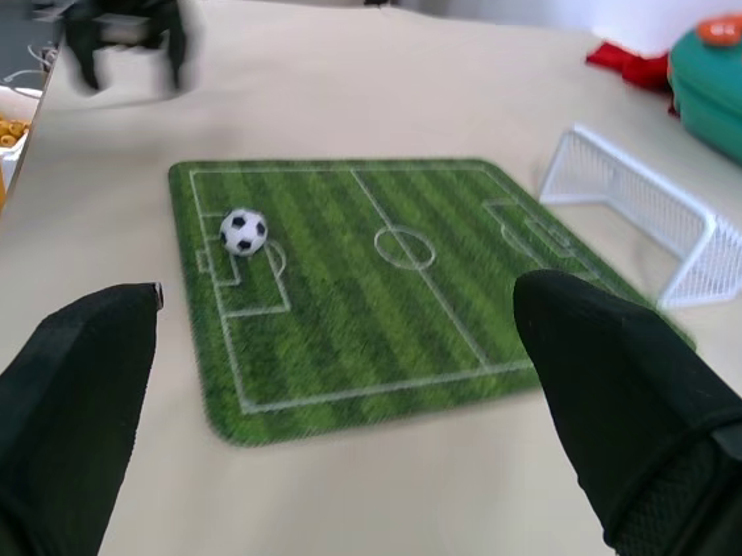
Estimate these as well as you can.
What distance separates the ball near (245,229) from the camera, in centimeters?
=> ~25.1 centimeters
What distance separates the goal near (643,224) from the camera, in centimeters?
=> ~34.5 centimeters
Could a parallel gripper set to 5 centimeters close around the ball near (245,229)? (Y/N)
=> Y
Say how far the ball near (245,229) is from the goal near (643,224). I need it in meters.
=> ~0.269 meters
